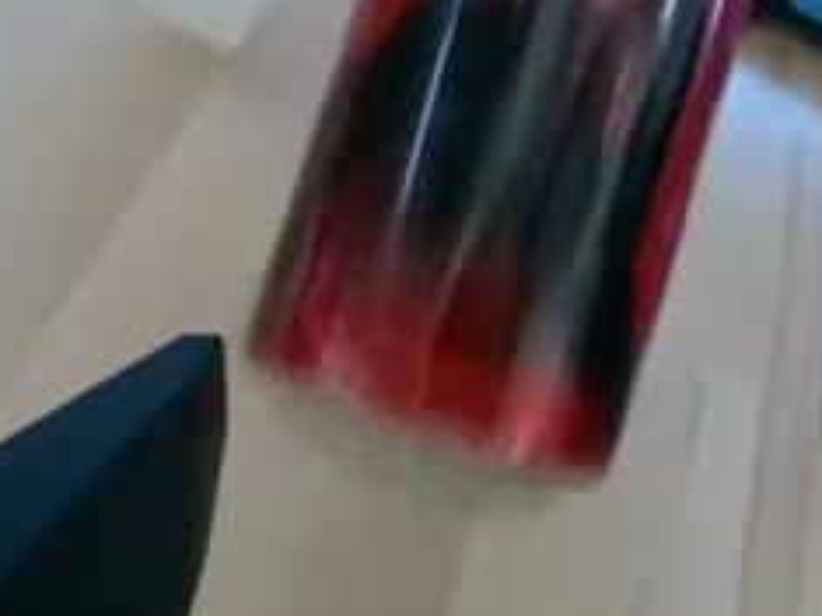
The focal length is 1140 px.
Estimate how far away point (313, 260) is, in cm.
17.5
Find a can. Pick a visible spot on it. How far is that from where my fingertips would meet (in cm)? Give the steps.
Where the fingertips would meet: at (521, 382), depth ≈ 11.0 cm
Can: at (508, 99), depth ≈ 16.6 cm
Ahead = object depth − fingertip depth = 16.6 − 11.0 = 5.6 cm
Right of the fingertips ≈ 0.4 cm
Down from the fingertips ≈ -3.1 cm
Total distance = √(ahead² + right² + down²) = √(5.6² + 0.4² + (-3.1)²) = 6.4 cm
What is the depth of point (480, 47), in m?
0.169
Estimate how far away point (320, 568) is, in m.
0.325
